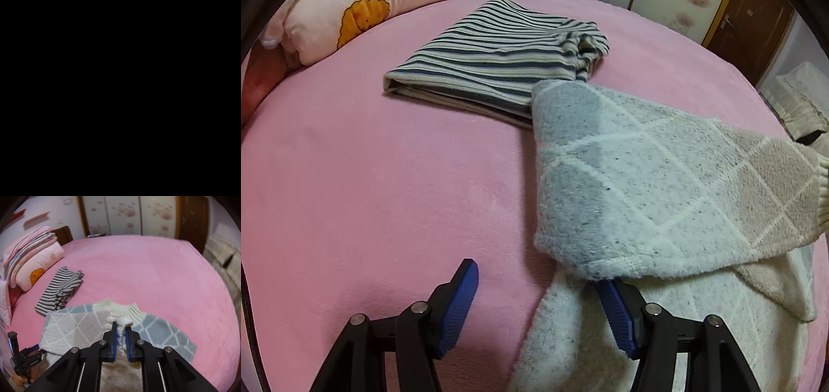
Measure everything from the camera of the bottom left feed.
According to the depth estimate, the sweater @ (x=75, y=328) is 0.237 m from the camera.
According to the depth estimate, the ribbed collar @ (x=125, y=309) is 0.297 m from the camera.
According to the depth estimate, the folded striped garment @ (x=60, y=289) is 0.340 m from the camera.
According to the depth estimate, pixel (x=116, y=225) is 1.490 m from the camera.
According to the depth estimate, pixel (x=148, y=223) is 1.276 m from the camera.
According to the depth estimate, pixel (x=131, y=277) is 0.406 m from the camera.
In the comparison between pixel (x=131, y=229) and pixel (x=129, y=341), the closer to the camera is pixel (x=129, y=341).
